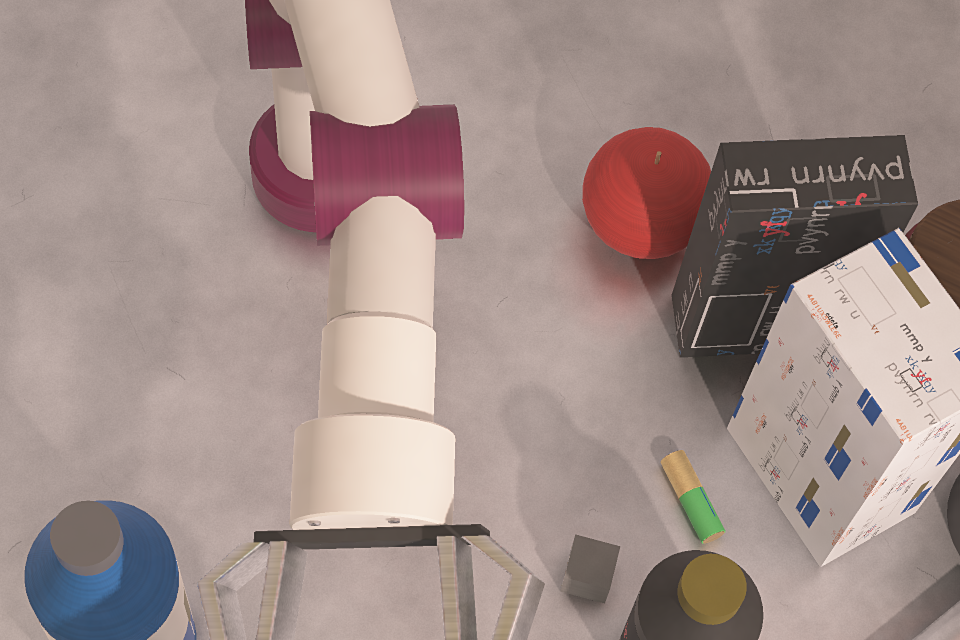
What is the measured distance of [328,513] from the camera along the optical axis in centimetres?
78.1

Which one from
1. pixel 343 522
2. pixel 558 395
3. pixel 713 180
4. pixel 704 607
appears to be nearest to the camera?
pixel 343 522

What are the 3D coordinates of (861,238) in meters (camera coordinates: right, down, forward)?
(0.189, -0.040, 0.966)

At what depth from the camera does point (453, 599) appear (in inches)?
30.58

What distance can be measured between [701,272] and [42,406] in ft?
1.184

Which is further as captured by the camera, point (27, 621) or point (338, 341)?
point (27, 621)

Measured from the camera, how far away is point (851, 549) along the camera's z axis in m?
1.040

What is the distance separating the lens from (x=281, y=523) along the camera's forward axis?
1.030 meters

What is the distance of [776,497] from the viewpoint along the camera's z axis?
1.046m

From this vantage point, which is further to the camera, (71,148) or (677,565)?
(71,148)

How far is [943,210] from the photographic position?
1022 mm

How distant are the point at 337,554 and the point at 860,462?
0.919 ft

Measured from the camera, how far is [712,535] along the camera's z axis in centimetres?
102.7

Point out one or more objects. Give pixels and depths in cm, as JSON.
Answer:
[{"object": "box", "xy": [781, 230], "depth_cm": 95.1}, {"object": "cube", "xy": [590, 568], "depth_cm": 100.3}]

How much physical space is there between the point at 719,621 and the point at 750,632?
1.20 inches

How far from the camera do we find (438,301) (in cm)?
109.1

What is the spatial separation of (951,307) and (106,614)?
16.16 inches

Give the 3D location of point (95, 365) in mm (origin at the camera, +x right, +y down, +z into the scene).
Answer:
(-210, 25, 1064)
